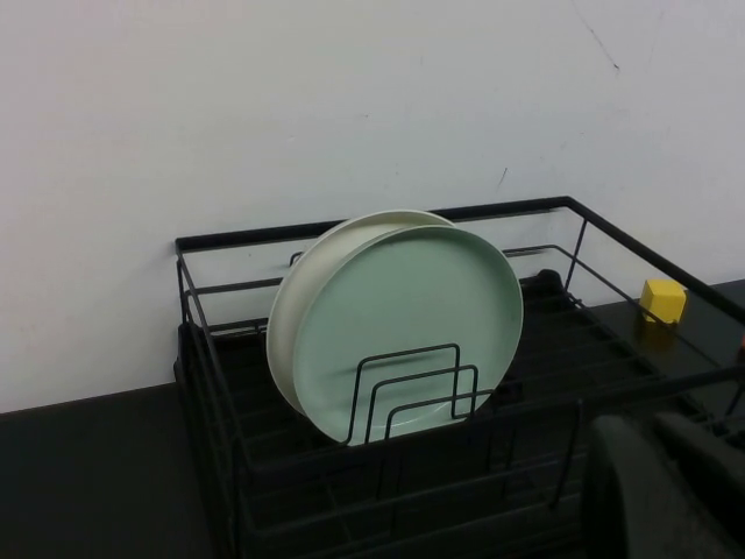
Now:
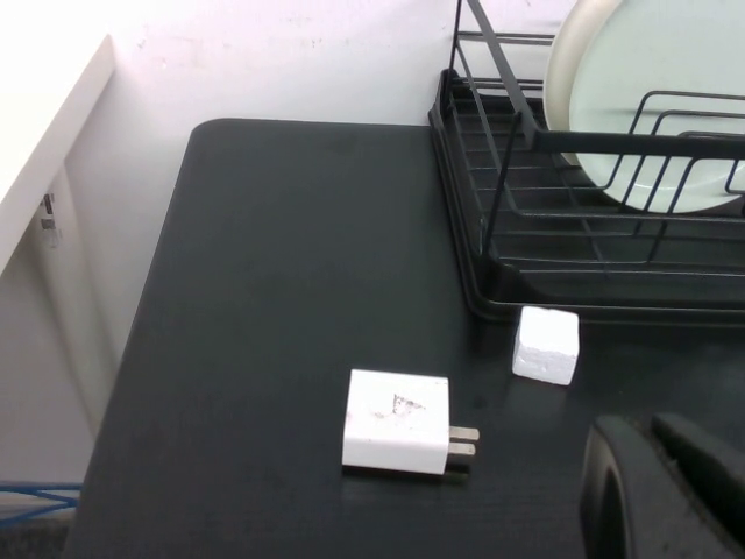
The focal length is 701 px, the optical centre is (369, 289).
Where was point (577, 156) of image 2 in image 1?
[314, 418]
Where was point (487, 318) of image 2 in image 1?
out of view
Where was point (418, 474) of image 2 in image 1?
out of view
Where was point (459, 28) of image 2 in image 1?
[184, 290]
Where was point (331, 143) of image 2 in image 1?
[68, 431]
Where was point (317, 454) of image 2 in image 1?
out of view
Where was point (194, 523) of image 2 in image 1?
out of view
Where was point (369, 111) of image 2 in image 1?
[111, 375]
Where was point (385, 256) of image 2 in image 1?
out of view
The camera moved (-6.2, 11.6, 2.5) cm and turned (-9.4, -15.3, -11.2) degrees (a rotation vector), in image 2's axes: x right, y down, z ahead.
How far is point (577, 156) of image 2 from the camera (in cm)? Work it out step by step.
Match in image 1: (314, 418)
Lens distortion: small
Without the rotation = (314, 418) rotated by (9.4, 15.3, 11.2) degrees = (489, 308)
Disparity in y = 308 - 156 = 152 px
Pixels from centre = 308 - 289 = 19 px
Depth = (focal length * move down - pixels from centre * move ahead) / disparity = (701 * 11.6 - 19 * 2.5) / 152 = (8131.6 - 47.5) / 152 = 8084.1 / 152 = 53.2 cm
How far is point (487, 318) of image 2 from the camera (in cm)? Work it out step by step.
Match in image 1: out of view, so can't triangulate
Depth by eye ~ 47.0 cm
